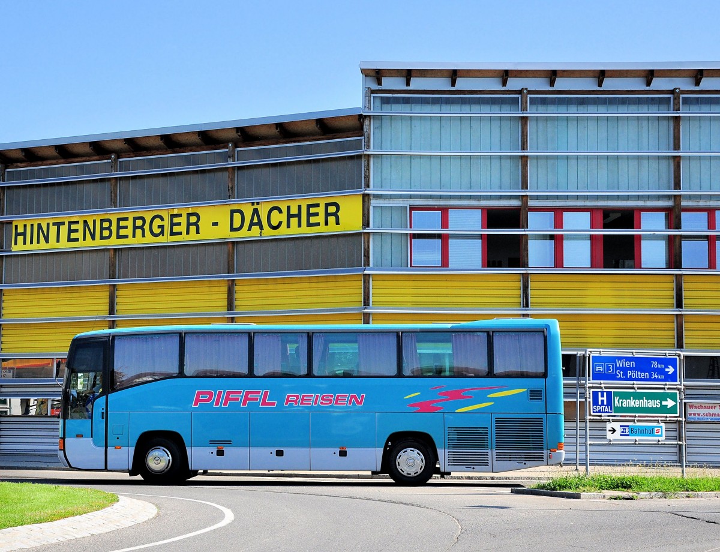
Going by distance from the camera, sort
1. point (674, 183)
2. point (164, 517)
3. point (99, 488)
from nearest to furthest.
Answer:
point (164, 517) < point (99, 488) < point (674, 183)

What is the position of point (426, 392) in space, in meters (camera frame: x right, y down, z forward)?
(1.53, 2.67, 20.97)

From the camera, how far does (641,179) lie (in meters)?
27.7

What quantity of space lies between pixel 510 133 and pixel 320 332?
10382 millimetres

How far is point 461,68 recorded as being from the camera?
90.7 ft

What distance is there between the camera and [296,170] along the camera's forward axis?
29406 millimetres

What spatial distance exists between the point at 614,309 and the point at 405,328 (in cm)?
889

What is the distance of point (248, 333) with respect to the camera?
843 inches

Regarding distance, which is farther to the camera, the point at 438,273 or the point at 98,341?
the point at 438,273

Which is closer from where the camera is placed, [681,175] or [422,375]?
[422,375]

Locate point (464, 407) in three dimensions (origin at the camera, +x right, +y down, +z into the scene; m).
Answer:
(2.37, 3.00, 20.86)

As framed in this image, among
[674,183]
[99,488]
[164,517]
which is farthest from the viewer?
[674,183]

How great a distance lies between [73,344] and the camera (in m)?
22.2

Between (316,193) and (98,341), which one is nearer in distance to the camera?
(98,341)

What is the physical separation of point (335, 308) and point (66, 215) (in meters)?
10.3

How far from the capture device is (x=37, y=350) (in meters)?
31.2

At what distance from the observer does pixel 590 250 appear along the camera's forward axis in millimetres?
27656

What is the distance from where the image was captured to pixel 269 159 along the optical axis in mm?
29625

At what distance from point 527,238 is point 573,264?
1600 mm

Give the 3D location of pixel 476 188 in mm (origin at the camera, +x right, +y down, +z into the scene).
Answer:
(3529, -2672, 27859)

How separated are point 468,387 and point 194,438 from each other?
6.45 m

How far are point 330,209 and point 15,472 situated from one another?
12046 millimetres

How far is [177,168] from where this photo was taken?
30500mm
